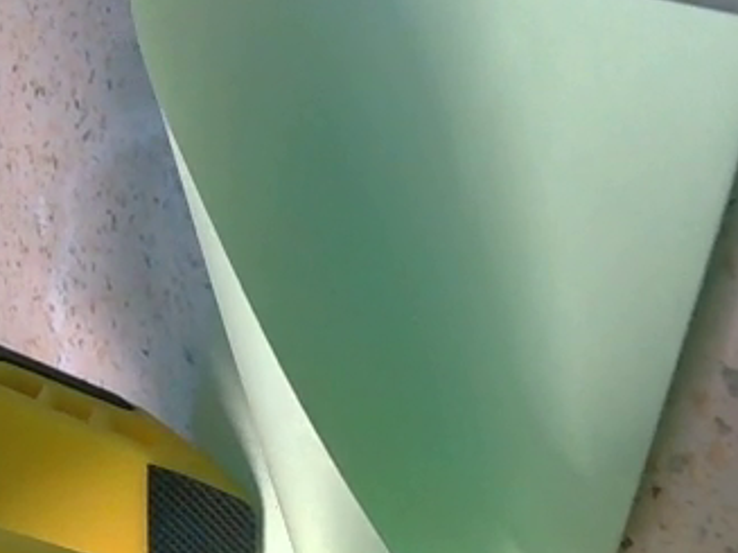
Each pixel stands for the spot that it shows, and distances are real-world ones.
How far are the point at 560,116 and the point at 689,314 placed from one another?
0.025 meters

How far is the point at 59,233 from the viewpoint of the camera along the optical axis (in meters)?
0.223

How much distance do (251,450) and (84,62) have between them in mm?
97

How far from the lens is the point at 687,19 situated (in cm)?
8.4

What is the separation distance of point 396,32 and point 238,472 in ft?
0.288

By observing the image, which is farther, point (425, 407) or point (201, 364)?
point (201, 364)

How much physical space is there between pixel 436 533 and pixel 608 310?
4.2 centimetres

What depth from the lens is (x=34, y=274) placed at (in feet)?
0.789

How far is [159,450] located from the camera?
0.529ft

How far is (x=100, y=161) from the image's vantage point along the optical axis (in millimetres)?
198

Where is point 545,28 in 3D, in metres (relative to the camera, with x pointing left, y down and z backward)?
(-0.019, -0.027, -0.097)

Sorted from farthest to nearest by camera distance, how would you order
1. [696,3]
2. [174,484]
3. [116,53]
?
[116,53], [174,484], [696,3]

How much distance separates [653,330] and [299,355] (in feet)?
0.205

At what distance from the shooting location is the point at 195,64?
14.7 cm

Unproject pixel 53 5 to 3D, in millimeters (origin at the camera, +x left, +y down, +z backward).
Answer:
(73, -63, -210)

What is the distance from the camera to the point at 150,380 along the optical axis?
0.190 m

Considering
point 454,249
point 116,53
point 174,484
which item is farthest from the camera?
point 116,53

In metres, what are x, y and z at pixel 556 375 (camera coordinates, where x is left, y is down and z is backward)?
(-0.021, 0.011, -0.099)

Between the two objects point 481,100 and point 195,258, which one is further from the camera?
point 195,258

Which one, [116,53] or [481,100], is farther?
[116,53]

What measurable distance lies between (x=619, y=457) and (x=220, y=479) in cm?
8.9

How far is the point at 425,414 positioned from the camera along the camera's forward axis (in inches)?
4.57

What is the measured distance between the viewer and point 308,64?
0.422 ft
